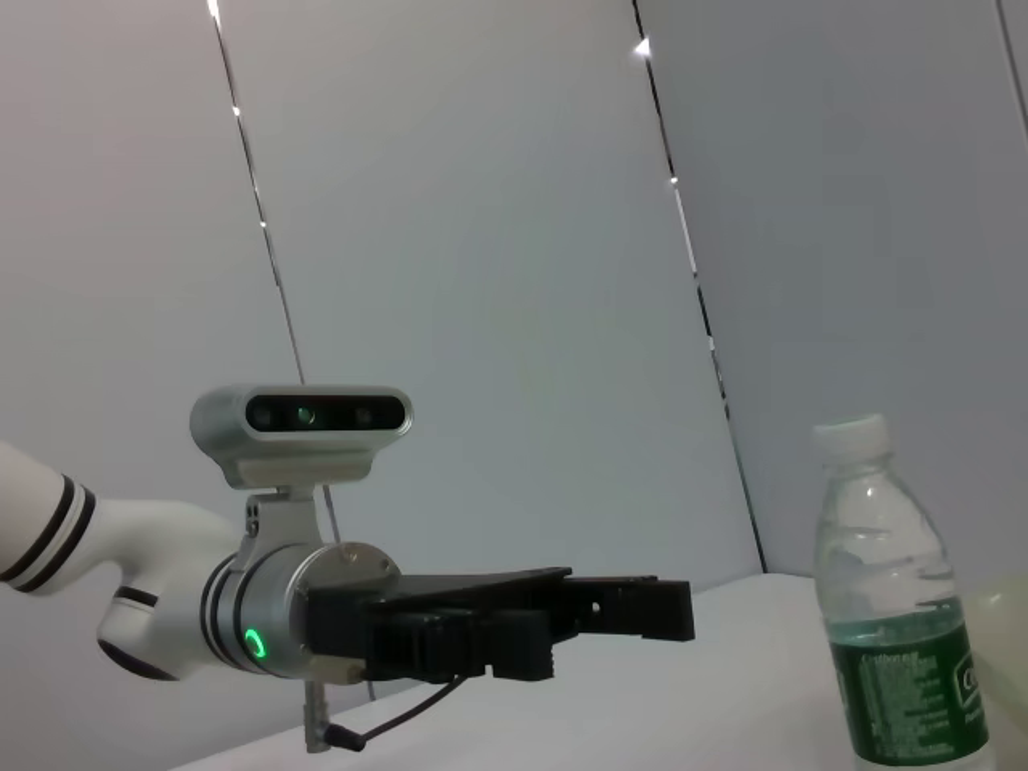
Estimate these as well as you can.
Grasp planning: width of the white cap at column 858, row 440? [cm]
1.8 centimeters

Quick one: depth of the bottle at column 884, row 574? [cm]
42.3 centimeters

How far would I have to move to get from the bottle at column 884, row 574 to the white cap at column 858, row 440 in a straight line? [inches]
2.3 inches

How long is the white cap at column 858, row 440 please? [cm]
3.0 centimeters

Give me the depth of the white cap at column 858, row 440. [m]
0.433 meters

